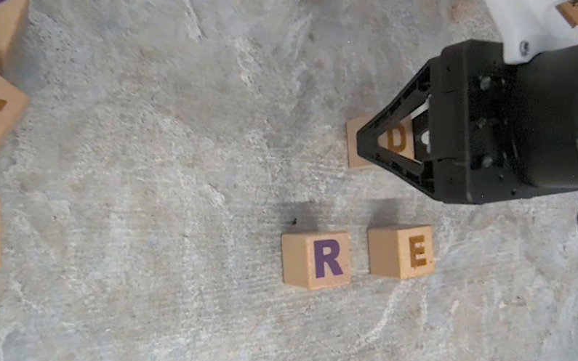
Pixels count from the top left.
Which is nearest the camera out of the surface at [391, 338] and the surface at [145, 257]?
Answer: Closer: the surface at [145, 257]
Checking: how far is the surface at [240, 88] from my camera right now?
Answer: Somewhere near 29.1 centimeters.
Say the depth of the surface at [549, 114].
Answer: The camera is 20.8 centimeters from the surface at [549, 114].
